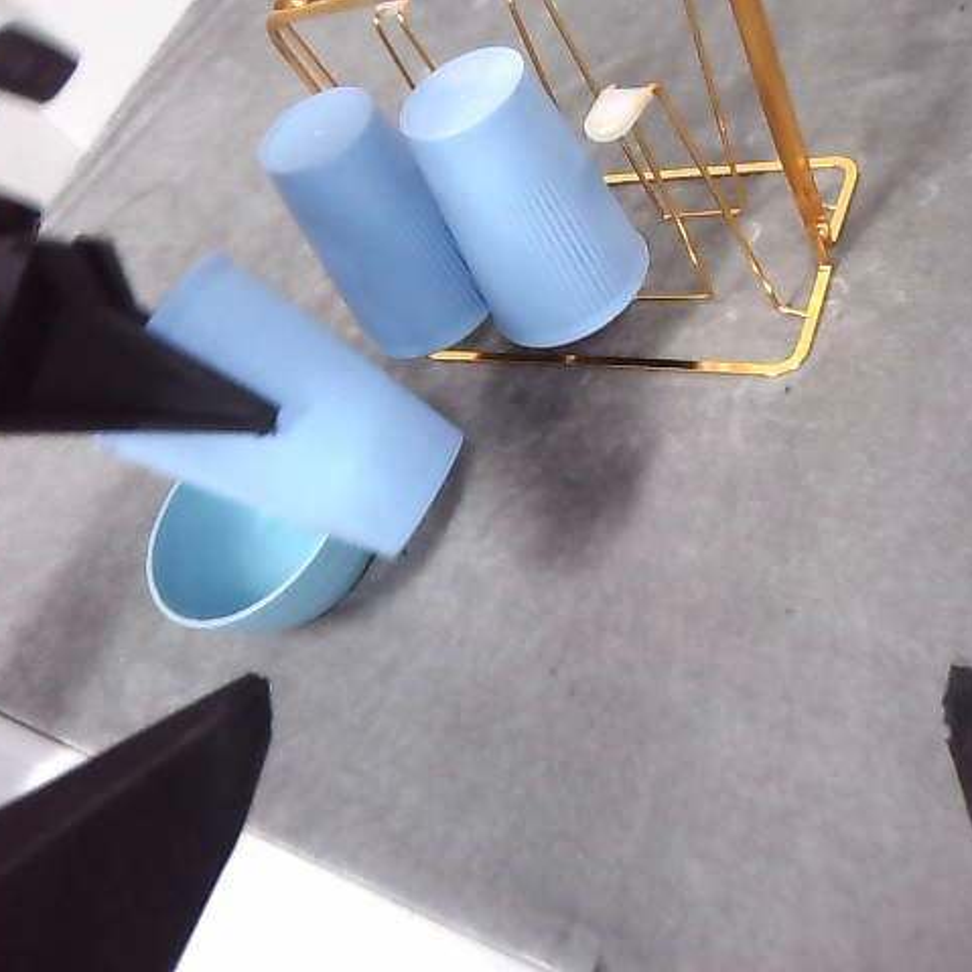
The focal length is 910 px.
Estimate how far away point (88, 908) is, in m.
0.087
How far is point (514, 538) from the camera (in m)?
0.438
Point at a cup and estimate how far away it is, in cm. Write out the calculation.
Pixel: (557, 256)
Edge pixels: (458, 59), (594, 329)
Apparent size = √((594 − 458)² + (329 − 59)²) = 302 px
Physical size ≈ 12.4 cm
Distance = focal length × physical size / apparent size = 910 × 12.4 / 302 = 37.4 cm
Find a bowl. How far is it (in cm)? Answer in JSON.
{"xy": [232, 567], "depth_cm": 47.7}
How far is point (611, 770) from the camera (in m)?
0.360
